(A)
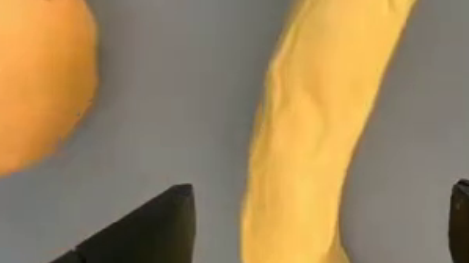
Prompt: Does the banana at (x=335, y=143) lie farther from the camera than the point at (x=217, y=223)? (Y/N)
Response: N

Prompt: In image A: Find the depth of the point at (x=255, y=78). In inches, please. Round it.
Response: Approximately 7in.

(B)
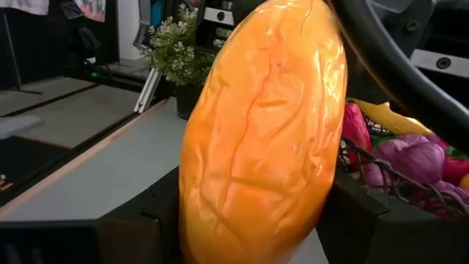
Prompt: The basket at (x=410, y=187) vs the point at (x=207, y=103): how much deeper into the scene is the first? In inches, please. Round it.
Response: 6in more distance.

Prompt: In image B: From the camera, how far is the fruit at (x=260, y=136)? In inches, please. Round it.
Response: 3in.

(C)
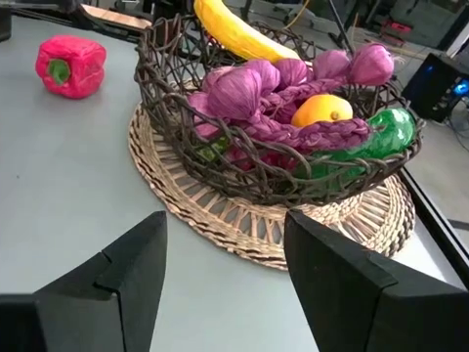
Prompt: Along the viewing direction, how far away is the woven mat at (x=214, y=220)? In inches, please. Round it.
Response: Looks like 12in.

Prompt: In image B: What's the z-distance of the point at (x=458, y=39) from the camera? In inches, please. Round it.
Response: Depth: 5in.

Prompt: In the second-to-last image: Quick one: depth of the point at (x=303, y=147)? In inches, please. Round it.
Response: I'd say 3in.

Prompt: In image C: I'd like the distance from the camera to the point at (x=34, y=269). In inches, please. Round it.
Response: 9in.

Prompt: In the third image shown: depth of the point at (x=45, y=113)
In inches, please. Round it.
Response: Approximately 14in.

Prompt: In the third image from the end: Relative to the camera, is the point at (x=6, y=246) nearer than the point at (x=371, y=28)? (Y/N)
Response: N

